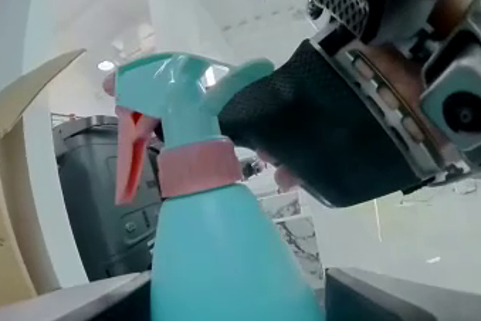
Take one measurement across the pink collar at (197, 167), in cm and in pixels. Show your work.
Physical size ≈ 1.6 cm
Edges: (193, 144), (202, 190)
Size in the image = √((202 - 193)² + (190 - 144)²) = 47 px
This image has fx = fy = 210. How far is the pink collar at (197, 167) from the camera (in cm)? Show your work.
Depth = focal length · physical size / size in the image = 210 · 1.6 / 47 = 7.1 cm
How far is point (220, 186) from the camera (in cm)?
7.3
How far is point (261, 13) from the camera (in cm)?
250.6
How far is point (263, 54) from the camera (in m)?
3.53
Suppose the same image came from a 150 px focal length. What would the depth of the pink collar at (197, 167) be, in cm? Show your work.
Depth = focal length · physical size / size in the image = 150 · 1.6 / 47 = 5.1 cm
